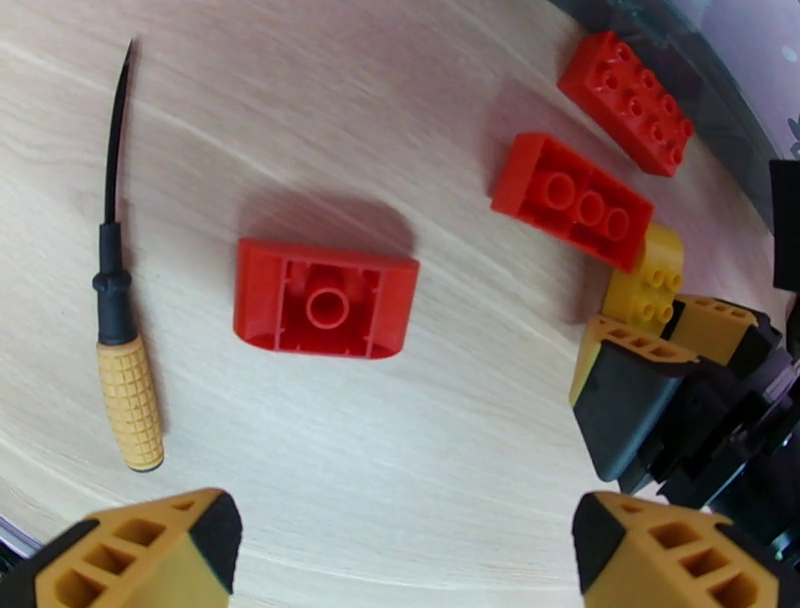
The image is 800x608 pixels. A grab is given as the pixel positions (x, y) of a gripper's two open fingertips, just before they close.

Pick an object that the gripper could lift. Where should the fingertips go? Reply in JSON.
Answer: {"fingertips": [[312, 362], [333, 212]]}

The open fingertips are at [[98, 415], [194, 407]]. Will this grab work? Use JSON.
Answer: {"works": true}

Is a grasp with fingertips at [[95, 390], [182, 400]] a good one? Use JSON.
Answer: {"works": true}

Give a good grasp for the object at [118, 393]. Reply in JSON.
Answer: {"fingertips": [[78, 275], [157, 268]]}

